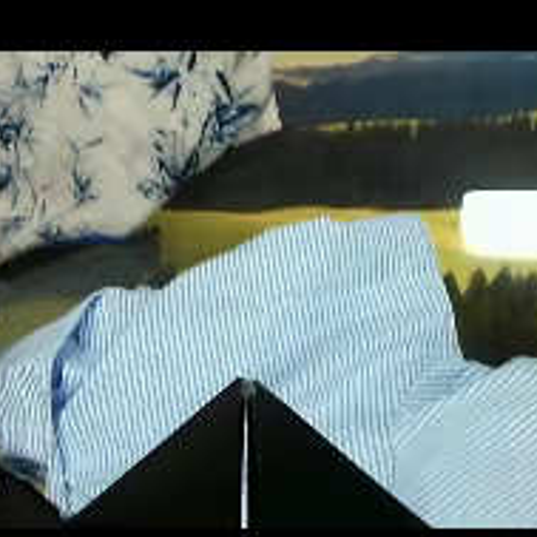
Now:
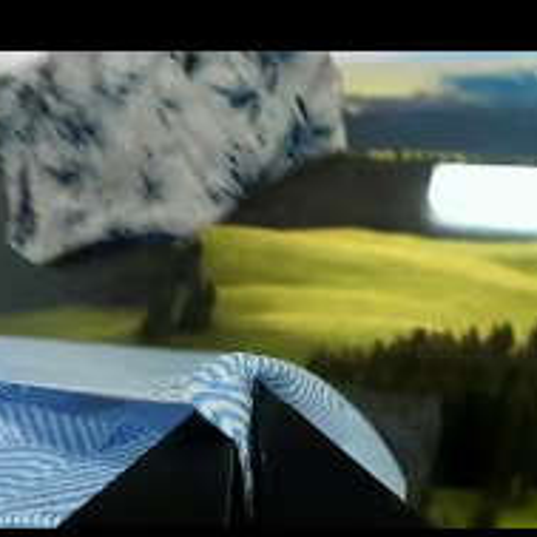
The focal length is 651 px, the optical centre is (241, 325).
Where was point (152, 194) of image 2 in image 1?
[83, 193]
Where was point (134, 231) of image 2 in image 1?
[66, 234]
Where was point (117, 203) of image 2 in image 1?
[50, 205]
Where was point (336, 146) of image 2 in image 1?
[268, 124]
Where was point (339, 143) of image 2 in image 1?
[272, 120]
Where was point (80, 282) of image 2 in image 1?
[14, 290]
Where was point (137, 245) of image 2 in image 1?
[69, 247]
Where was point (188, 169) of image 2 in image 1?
[115, 161]
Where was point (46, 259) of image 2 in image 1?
out of view
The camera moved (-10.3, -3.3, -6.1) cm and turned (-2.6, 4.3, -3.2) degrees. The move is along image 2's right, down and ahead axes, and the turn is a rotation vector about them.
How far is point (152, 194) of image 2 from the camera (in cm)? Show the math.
Same point in image 1: (83, 193)
Lens distortion: small
Corrected for the turn = (83, 193) rotated by (2.6, -4.3, 3.2) degrees = (37, 148)
Parallax in x = 37 - 152 = -115 px
Pixels from centre = 37 - 241 = -204 px
Depth = (focal length * move right - pixels from centre * move ahead) / parallax = (651 * (-10.3) - (-204) * (-6.1)) / (-115) = (-6705.3 - 1244.4) / (-115) = -7949.7 / (-115) = 69.1 cm
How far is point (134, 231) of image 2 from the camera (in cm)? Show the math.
Same point in image 1: (66, 234)
Lens distortion: small
Corrected for the turn = (66, 234) rotated by (2.6, -4.3, 3.2) degrees = (17, 190)
Parallax in x = 17 - 134 = -117 px
Pixels from centre = 17 - 241 = -224 px
Depth = (focal length * move right - pixels from centre * move ahead) / parallax = (651 * (-10.3) - (-224) * (-6.1)) / (-117) = (-6705.3 - 1366.4) / (-117) = -8071.7 / (-117) = 69.0 cm
